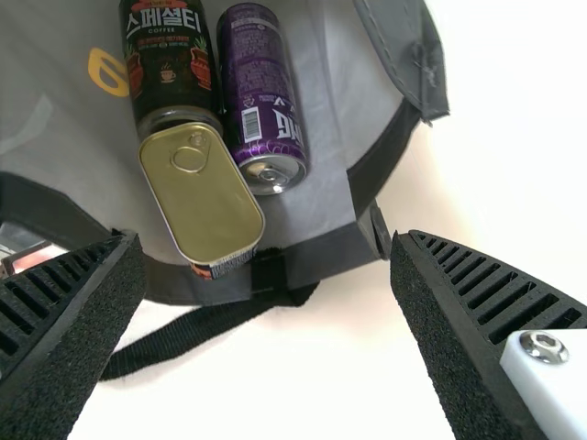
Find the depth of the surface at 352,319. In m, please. 0.261 metres
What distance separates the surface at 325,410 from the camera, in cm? 23.5 centimetres
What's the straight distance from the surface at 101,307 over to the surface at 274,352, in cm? 17.5 centimetres
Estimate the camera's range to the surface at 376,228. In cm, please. 23.0 centimetres
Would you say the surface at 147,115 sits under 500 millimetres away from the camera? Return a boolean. true
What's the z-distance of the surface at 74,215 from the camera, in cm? 16.7 centimetres
